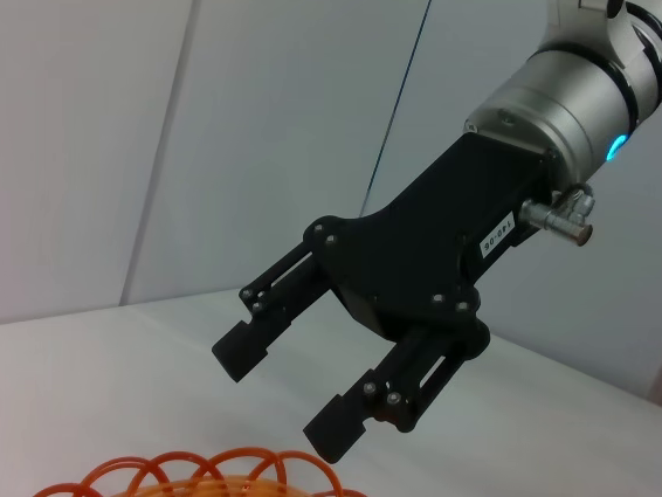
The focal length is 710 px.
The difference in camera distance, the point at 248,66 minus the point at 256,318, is thirty-one centimetres.
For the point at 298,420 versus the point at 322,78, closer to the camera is the point at 298,420.
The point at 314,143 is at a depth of seventy-five centimetres.
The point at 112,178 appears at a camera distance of fifty-two centimetres.
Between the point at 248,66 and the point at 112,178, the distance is sixteen centimetres.
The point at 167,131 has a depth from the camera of fifty-five centimetres.
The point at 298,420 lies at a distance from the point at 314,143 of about thirty-five centimetres.
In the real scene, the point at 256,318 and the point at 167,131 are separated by thirty centimetres, point to point.
